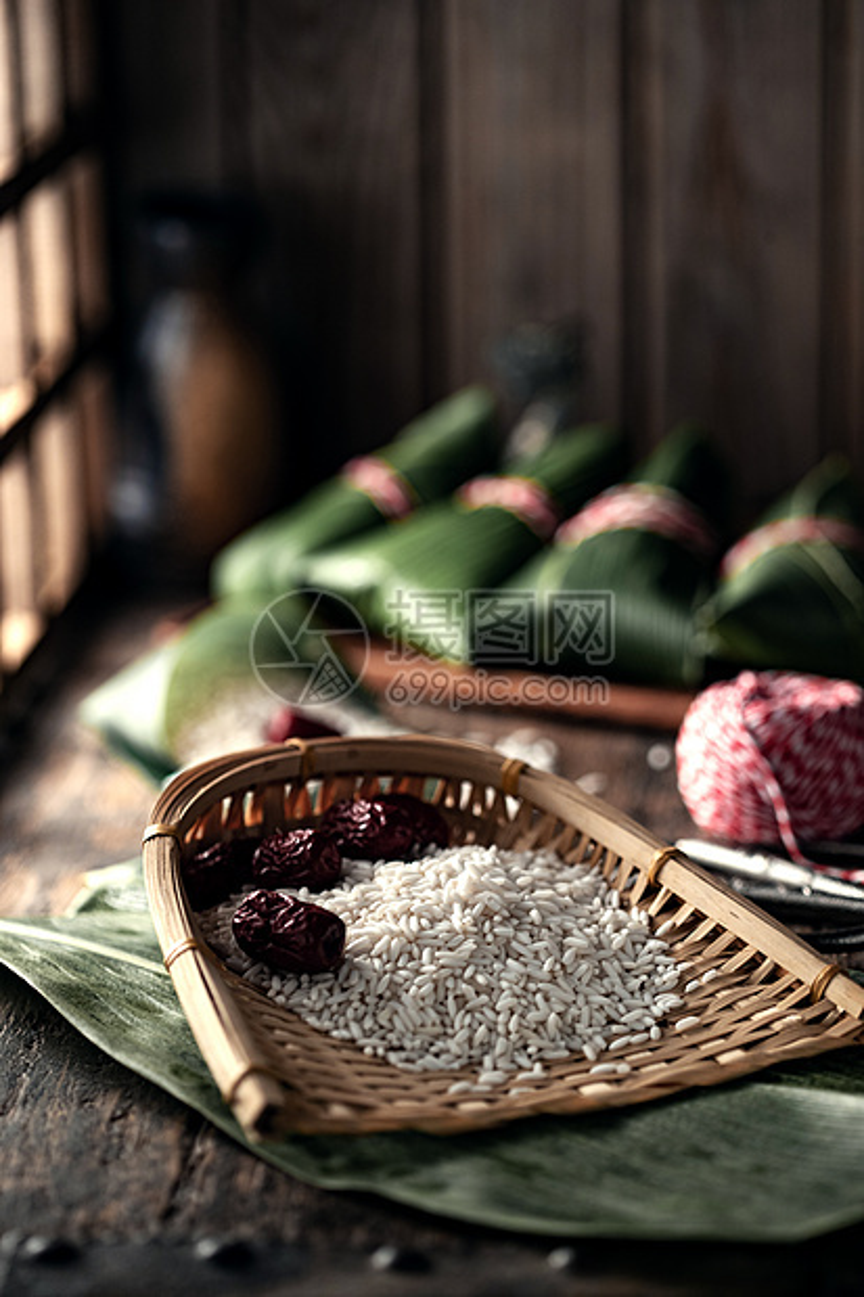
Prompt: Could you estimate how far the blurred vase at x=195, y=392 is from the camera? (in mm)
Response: ~1133 millimetres

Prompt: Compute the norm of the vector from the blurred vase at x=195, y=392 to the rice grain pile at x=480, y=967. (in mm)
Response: ~504 millimetres

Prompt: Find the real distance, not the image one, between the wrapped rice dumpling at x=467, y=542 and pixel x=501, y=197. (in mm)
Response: ~278 millimetres

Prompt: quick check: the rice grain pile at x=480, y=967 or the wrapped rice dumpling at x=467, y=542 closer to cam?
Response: the rice grain pile

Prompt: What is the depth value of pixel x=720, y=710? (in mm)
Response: ~815 millimetres

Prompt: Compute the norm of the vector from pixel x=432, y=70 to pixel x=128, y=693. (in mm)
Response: ~429 millimetres

